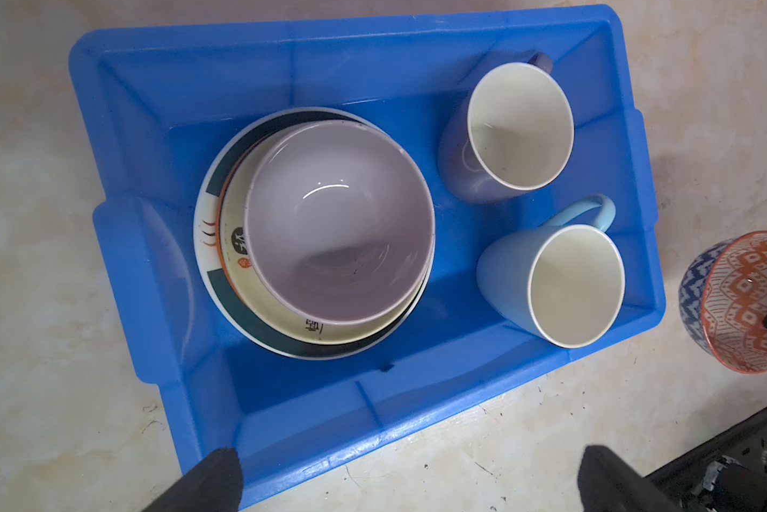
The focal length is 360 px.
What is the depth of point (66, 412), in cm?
25.3
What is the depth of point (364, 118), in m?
0.32
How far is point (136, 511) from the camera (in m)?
0.27
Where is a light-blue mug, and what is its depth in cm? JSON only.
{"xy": [553, 290], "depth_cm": 30.3}
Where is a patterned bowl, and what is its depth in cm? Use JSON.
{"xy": [750, 277], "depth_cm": 34.5}
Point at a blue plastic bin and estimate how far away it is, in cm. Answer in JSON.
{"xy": [170, 86], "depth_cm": 21.8}
